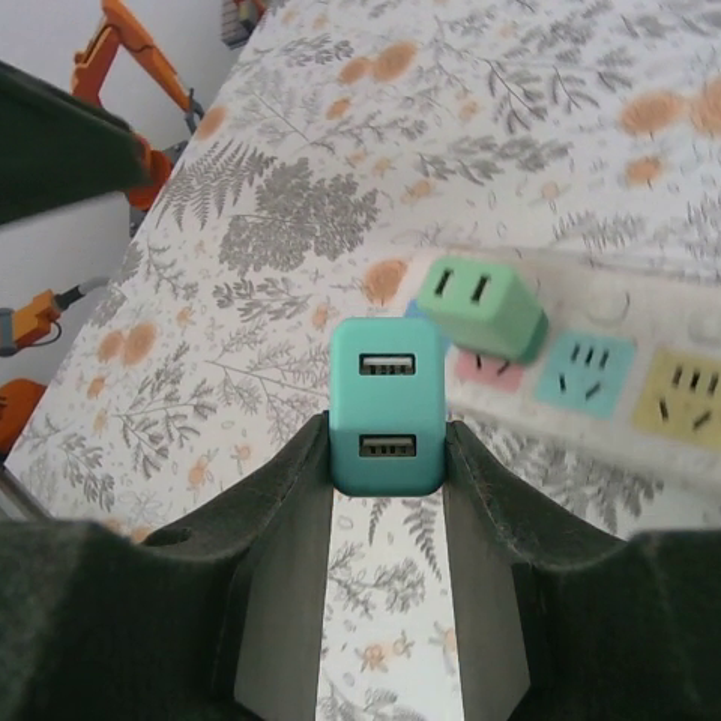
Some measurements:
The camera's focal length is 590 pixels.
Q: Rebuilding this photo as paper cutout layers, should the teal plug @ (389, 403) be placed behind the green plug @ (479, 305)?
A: no
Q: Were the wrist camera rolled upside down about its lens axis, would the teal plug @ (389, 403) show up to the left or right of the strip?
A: right
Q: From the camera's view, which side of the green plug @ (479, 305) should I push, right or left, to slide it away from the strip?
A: right
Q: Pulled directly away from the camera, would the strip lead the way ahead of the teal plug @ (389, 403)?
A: yes
